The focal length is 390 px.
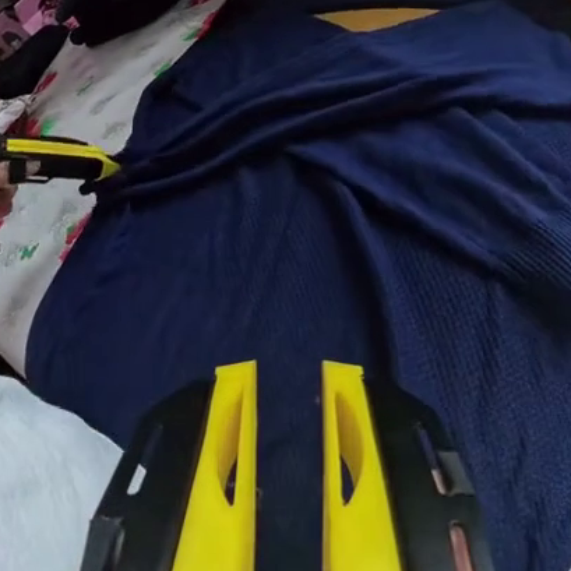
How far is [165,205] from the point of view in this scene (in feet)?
1.268

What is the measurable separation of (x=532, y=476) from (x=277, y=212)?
0.258 metres

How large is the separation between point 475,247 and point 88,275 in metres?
0.363

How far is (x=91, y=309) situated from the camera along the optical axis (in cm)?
36.6

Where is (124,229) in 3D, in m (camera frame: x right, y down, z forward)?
(-0.167, -0.064, 0.396)

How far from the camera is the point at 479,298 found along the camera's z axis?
231mm

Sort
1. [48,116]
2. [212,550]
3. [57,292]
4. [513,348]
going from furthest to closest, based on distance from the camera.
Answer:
[48,116], [57,292], [513,348], [212,550]

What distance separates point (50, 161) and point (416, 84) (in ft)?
1.039

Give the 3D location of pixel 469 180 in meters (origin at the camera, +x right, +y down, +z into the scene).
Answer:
(0.129, -0.078, 0.263)

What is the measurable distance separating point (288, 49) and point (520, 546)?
51.2cm

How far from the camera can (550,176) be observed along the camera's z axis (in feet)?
0.808

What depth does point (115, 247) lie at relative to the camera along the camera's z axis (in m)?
0.392

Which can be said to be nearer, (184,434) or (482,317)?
(184,434)

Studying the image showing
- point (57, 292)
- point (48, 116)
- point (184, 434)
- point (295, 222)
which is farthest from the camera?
point (48, 116)

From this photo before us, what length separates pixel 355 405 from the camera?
0.095 metres

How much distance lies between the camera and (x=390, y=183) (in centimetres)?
29.1

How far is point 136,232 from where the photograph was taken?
1.275 feet

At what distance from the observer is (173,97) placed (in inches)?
18.68

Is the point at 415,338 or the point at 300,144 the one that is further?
the point at 300,144

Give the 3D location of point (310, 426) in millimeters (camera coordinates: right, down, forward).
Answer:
(17, 88, 236)

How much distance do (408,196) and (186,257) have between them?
19.1 centimetres

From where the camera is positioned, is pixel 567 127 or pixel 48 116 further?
pixel 48 116

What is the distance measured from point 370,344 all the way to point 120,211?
12.29 inches
